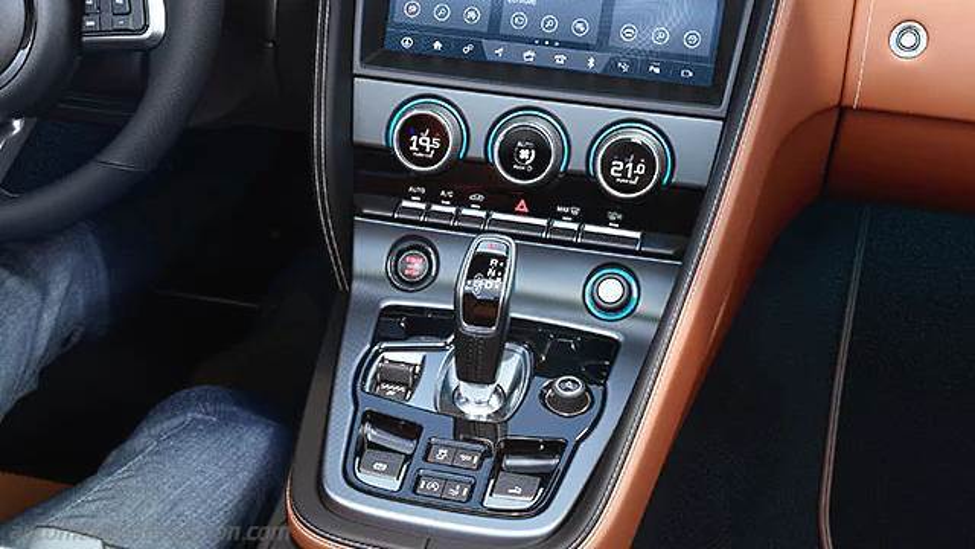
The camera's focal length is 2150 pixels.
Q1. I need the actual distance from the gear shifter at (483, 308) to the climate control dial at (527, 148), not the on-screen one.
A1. 14 cm.

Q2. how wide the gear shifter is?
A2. 3 cm.

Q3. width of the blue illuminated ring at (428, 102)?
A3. 5 cm.

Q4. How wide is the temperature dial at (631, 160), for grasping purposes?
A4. 6 cm.

